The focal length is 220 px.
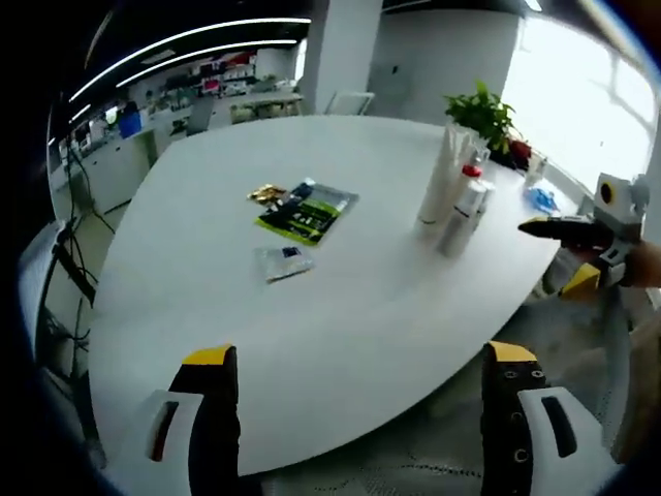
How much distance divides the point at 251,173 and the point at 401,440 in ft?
1.78

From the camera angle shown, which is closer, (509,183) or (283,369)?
(283,369)

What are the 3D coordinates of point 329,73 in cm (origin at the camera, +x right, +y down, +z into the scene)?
(-26.1, -213.0, 191.8)

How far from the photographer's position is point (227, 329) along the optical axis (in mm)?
200

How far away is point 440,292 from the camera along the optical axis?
10.70 inches

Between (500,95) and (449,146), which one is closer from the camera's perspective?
(449,146)

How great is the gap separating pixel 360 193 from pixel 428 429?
39.7 centimetres

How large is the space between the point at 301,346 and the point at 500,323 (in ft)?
0.85

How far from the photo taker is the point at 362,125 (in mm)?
888

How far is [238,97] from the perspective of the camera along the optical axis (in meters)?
1.97

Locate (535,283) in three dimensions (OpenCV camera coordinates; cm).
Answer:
(34.9, 5.5, 30.6)

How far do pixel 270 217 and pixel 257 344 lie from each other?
210 millimetres

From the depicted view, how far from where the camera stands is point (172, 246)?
264 millimetres

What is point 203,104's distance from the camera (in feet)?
4.11

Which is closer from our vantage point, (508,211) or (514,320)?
(514,320)

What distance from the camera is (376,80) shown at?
8.110ft

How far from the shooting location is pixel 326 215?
35.4cm

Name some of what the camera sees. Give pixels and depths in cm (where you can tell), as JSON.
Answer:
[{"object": "bright window", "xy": [579, 93]}, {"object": "potted plant", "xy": [484, 112], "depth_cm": 70.2}]
